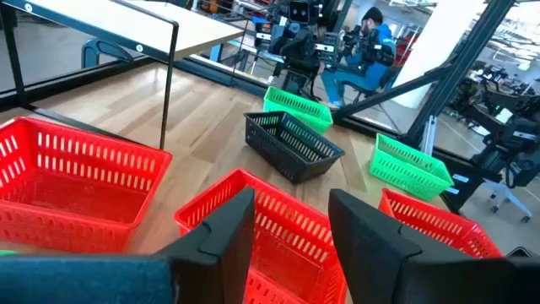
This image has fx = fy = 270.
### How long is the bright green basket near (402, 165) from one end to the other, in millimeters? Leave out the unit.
156

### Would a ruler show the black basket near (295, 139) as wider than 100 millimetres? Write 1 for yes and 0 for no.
1

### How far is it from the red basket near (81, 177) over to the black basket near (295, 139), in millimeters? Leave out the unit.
360

